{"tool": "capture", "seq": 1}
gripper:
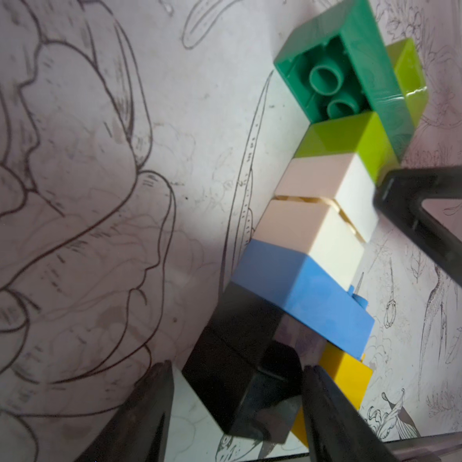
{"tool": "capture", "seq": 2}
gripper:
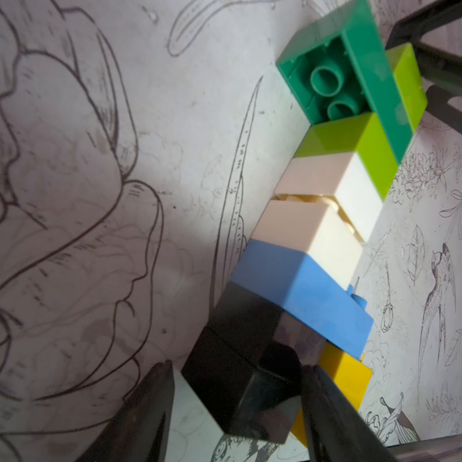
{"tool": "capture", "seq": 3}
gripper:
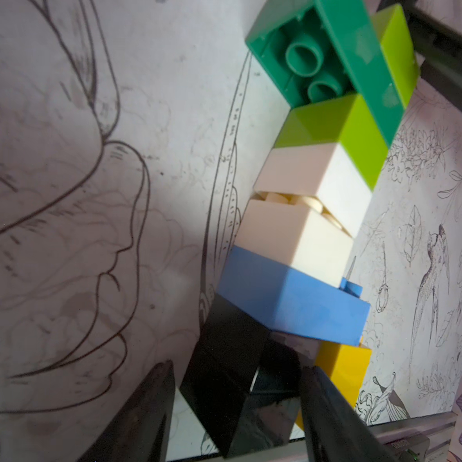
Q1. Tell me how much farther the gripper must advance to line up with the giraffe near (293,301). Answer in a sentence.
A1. Along the gripper's pointing direction, the giraffe near (293,301) lies ahead of the fingertips by 6 mm.

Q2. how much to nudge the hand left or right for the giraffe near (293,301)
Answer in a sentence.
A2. Lining my fingers up with the giraffe near (293,301) takes a sideways move of 18 mm right.

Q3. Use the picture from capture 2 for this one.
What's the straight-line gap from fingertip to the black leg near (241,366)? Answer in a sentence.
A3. The separation between the fingertips and the black leg near (241,366) measures 11 mm.

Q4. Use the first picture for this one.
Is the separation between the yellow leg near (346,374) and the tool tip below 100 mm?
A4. Yes

